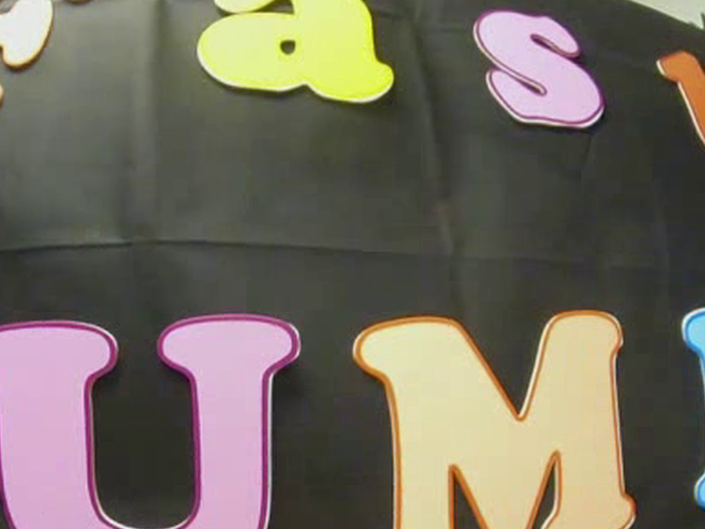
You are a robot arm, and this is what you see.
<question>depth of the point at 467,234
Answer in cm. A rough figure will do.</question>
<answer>63 cm.</answer>
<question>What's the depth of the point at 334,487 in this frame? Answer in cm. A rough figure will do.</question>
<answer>51 cm.</answer>
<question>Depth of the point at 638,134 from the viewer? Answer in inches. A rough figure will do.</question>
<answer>31 in.</answer>
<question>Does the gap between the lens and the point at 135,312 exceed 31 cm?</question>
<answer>Yes.</answer>
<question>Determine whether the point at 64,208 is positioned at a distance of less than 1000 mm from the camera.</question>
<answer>Yes.</answer>
